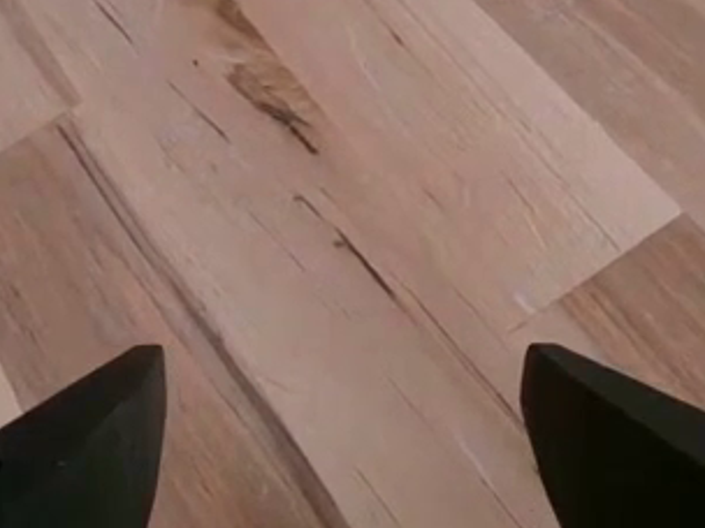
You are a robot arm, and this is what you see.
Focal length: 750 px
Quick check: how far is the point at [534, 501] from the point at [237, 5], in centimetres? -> 12.8
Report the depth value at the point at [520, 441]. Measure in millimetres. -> 139
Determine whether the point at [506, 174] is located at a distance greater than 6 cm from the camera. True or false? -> true
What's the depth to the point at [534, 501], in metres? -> 0.135
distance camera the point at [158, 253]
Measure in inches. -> 6.2
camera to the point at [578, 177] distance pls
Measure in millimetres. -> 156
